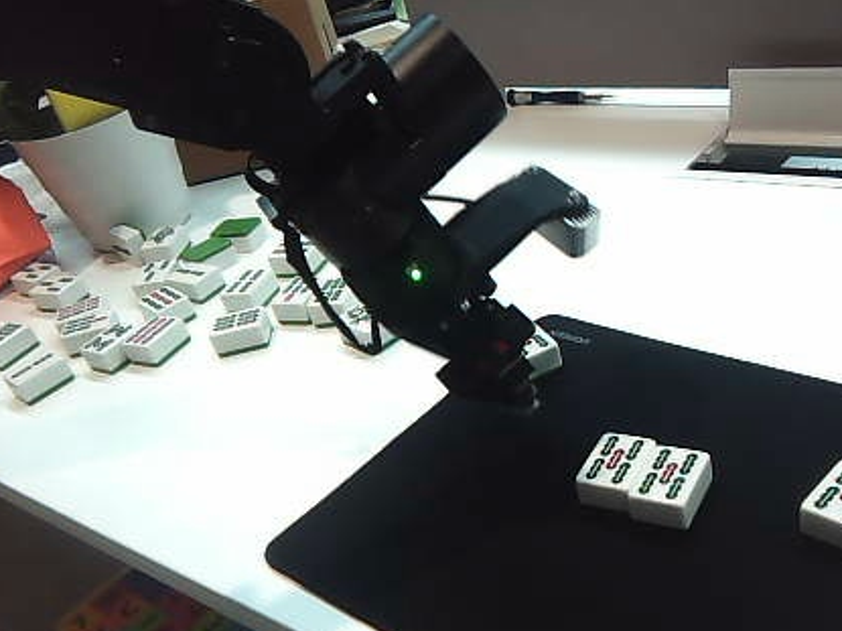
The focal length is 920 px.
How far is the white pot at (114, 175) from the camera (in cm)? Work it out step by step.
Actual span ≈ 12.9 cm
Opposite edges: (53, 197), (178, 160)
Span in the image = √((178 - 53)² + (197 - 160)²) = 130 px
Distance from the camera = focal length × actual span / span in the image = 920 × 12.9 / 130 = 91.3 cm
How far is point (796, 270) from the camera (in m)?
0.679
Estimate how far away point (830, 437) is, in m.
0.527
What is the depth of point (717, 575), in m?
0.466
